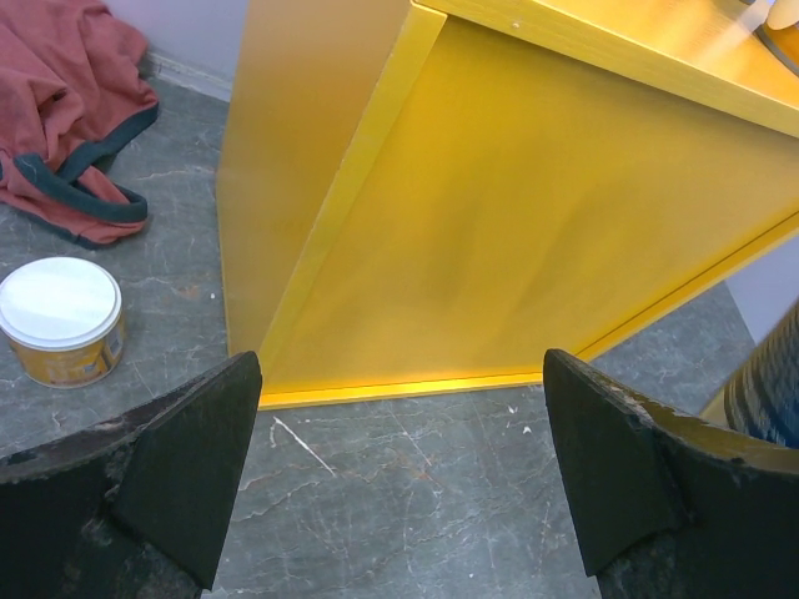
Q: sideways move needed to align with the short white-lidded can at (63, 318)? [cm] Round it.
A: left 21 cm
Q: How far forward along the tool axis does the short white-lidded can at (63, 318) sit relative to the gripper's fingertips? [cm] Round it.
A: 10 cm
